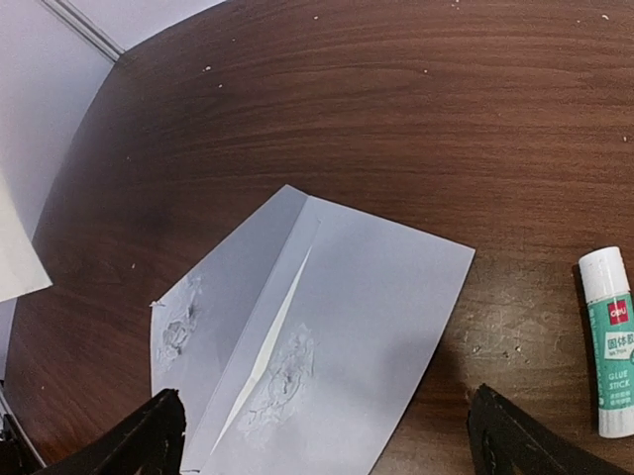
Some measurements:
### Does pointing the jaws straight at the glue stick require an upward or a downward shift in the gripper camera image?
Up, in its own frame.

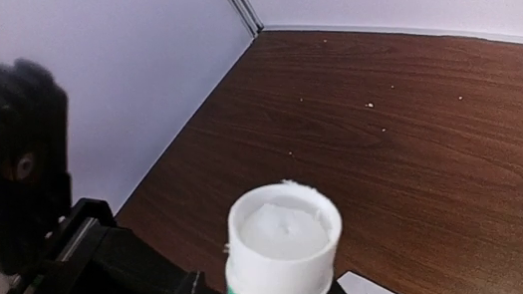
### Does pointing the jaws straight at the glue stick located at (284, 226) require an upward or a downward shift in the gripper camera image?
Up, in its own frame.

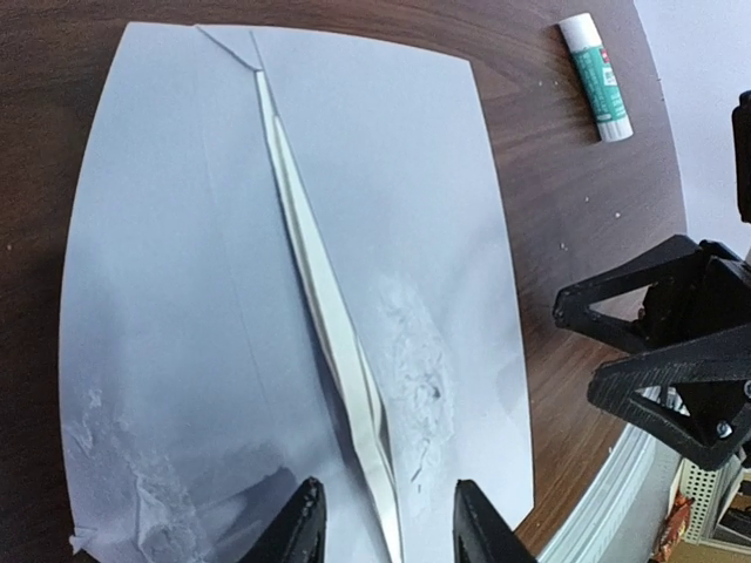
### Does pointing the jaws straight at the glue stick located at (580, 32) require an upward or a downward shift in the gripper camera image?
Up, in its own frame.

